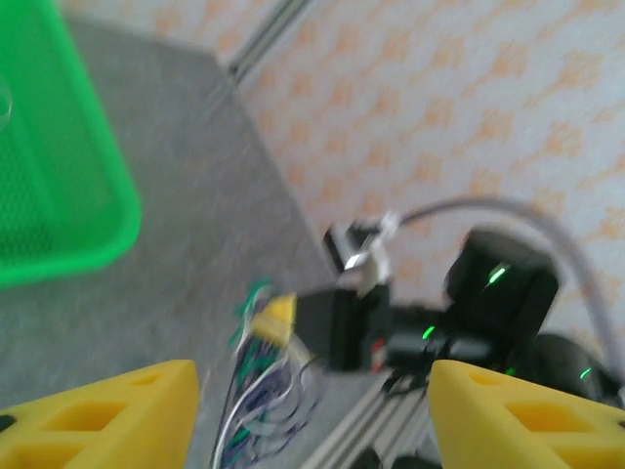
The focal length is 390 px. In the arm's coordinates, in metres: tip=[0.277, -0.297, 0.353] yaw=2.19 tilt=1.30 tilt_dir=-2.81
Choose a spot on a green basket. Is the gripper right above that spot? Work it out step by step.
Green basket: pixel (70, 210)
Going straight down, the gripper lands: below the picture
Error right in the picture ~ -0.050 m
Error up in the picture ~ 0.241 m
Picture right, in the arm's axes = (cos(yaw), sin(yaw)) = (cos(2.19), sin(2.19)) = (-0.580, 0.814)
Picture up, in the arm's axes = (-sin(yaw), cos(yaw)) = (-0.814, -0.580)
Move = error right * picture right + error up * picture up = -0.050 * (-0.580, 0.814) + 0.241 * (-0.814, -0.580) = (-0.167, -0.180) m
New position = tip + move = (0.277, -0.297) + (-0.167, -0.180) = (0.110, -0.477) m
Length of the move = sqrt((-0.167)**2 + (-0.180)**2) = 0.246 m
Lined up (within 0.02 m)? 0.246 >= 0.02, so no
